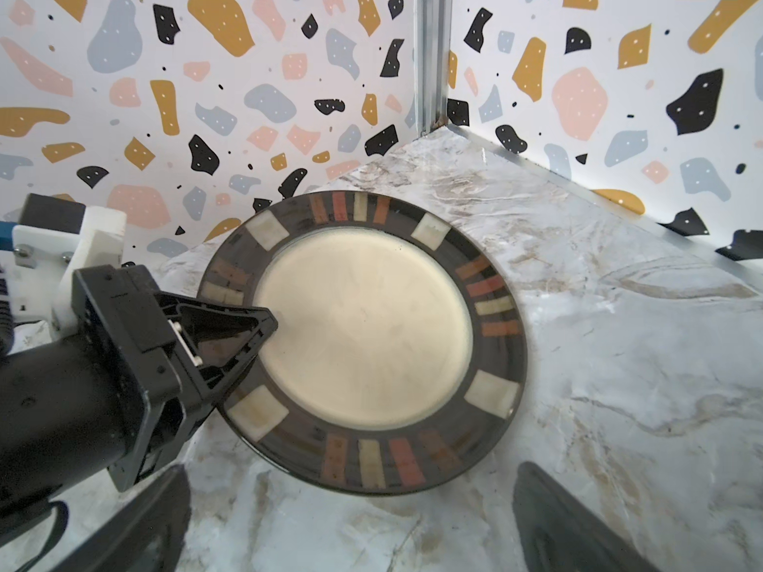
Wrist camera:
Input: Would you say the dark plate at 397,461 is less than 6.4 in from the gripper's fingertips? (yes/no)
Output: yes
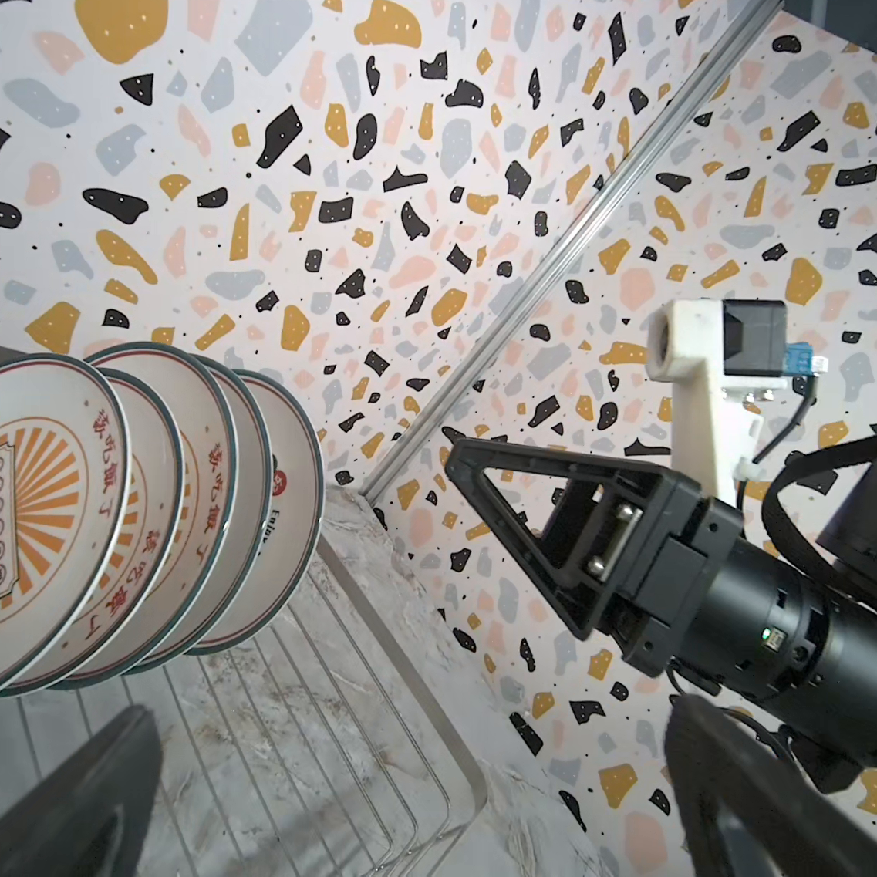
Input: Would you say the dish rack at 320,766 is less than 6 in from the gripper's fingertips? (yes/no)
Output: no
